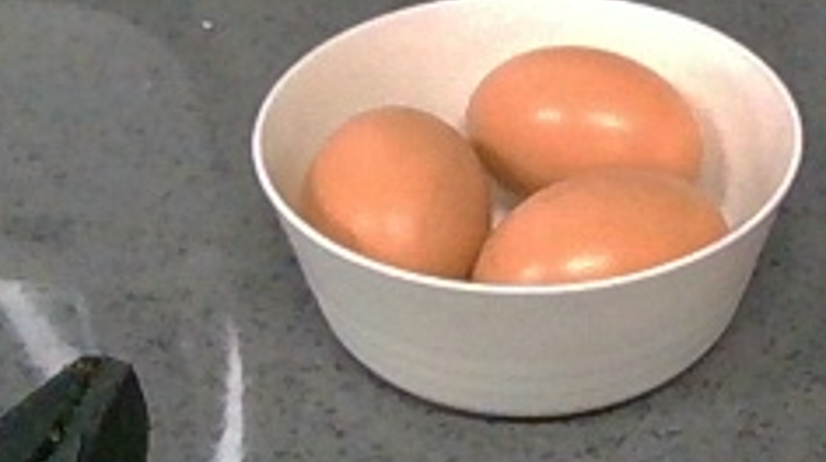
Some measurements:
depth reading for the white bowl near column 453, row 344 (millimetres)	271
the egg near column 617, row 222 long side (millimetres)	48
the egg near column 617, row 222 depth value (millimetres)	277
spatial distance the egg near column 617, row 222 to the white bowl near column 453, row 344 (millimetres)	40
